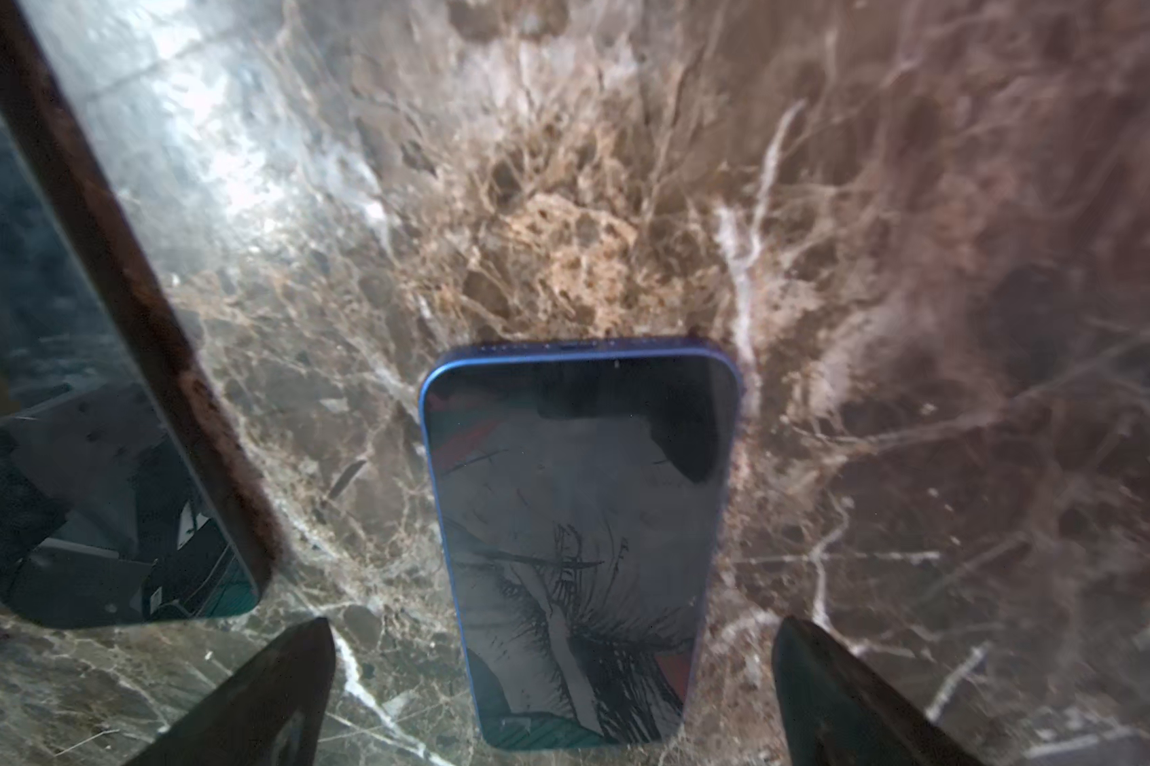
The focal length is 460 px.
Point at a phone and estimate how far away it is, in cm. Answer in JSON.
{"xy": [577, 436], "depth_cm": 10.9}
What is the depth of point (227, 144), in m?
0.083
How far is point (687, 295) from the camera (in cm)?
9.7
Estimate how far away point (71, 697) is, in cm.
16.9
